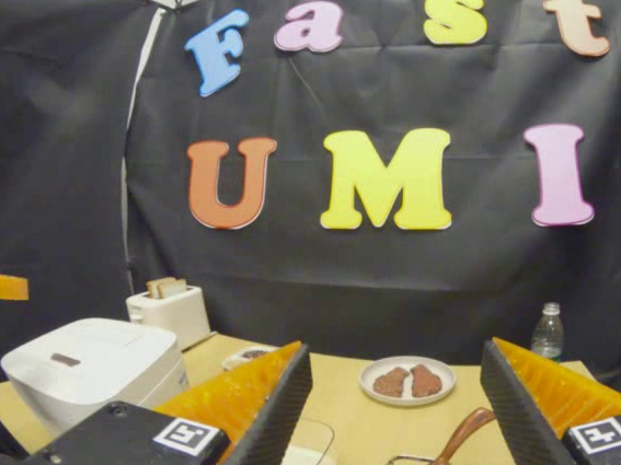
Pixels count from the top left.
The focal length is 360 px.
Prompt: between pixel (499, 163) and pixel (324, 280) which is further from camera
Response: Pixel (324, 280).

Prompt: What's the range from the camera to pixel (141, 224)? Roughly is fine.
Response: 121 centimetres.

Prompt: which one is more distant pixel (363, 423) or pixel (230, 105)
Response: Pixel (230, 105).

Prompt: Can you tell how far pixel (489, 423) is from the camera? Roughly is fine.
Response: 48 centimetres.

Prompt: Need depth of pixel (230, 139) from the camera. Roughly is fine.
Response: 109 centimetres.

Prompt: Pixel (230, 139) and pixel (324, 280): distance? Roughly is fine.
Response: 59 centimetres.

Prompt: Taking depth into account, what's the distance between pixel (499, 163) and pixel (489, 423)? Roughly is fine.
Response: 71 centimetres.

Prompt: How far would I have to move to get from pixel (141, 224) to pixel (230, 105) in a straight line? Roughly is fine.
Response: 59 centimetres.

